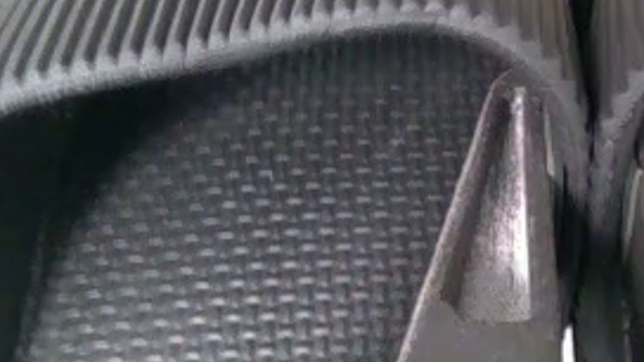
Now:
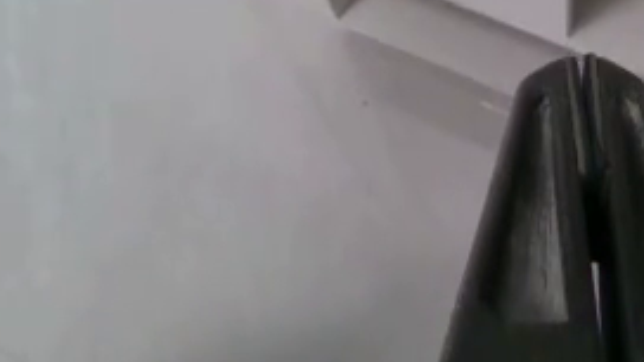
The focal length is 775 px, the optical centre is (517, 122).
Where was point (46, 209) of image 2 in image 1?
out of view
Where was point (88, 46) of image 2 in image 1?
out of view
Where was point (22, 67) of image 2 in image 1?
out of view
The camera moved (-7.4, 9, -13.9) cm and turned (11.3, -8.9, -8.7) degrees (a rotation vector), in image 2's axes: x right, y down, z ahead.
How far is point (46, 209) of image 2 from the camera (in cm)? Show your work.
Match in image 1: out of view, so can't triangulate
Depth by eye ≈ 80.5 cm
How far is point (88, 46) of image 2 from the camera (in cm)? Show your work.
Match in image 1: out of view, so can't triangulate
Depth by eye ≈ 87.1 cm
